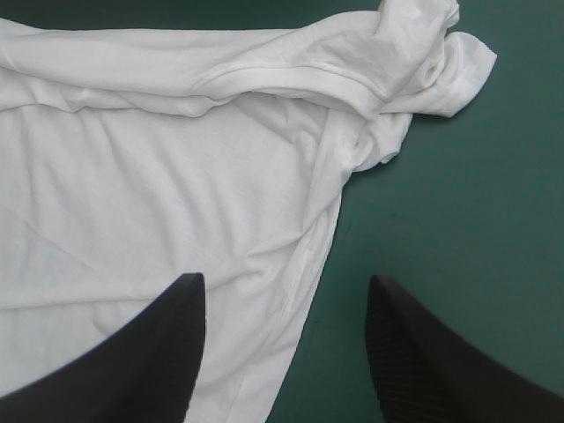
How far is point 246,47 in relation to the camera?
38.1 centimetres

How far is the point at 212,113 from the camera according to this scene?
400 millimetres

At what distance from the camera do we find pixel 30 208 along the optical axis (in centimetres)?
41.4

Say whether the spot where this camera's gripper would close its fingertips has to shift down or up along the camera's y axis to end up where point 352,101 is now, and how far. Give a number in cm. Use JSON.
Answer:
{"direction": "up", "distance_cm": 10.0}

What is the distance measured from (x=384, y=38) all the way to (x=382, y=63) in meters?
0.019

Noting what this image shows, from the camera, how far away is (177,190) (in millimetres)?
391

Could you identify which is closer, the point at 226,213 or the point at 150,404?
the point at 150,404

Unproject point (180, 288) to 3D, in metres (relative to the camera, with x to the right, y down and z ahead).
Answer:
(-0.025, 0.024, 0.106)

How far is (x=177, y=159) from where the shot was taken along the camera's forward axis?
0.397 meters

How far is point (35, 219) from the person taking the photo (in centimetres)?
41.0

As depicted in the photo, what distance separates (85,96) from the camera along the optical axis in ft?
1.356

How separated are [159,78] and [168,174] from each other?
85 millimetres

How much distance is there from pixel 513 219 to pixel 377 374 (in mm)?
277

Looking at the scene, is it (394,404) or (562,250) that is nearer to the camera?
(394,404)

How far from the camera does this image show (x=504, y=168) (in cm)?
34.5

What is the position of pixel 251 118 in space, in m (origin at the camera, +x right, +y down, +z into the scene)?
(-0.026, -0.065, 0.391)

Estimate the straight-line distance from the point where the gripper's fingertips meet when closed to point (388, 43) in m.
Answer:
0.243

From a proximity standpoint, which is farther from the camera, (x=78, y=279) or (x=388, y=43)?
(x=78, y=279)

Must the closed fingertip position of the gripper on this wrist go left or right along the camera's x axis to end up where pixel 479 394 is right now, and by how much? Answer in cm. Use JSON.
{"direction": "right", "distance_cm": 2.9}

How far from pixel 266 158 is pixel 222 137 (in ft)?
0.152

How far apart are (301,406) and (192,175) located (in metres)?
0.212

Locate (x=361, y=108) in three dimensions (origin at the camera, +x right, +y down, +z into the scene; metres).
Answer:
(0.063, -0.064, 0.338)

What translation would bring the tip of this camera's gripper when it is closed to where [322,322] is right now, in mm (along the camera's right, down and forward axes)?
(33, 74, 230)

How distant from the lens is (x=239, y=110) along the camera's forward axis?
15.55 inches

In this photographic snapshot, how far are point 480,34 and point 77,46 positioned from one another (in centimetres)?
36.0

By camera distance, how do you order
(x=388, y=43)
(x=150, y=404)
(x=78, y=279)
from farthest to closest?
(x=78, y=279), (x=388, y=43), (x=150, y=404)

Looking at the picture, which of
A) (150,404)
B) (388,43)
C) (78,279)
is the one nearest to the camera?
(150,404)
